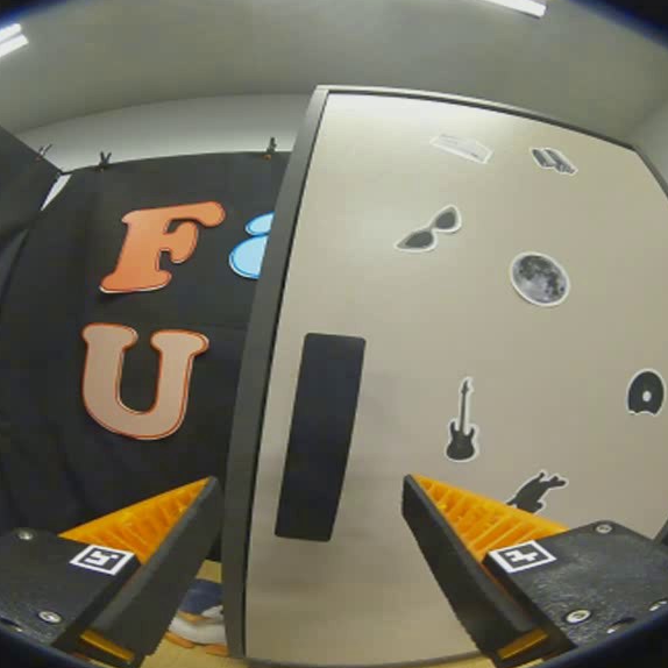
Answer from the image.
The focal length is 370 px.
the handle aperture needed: 3.2 centimeters
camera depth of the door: 20.4 centimeters
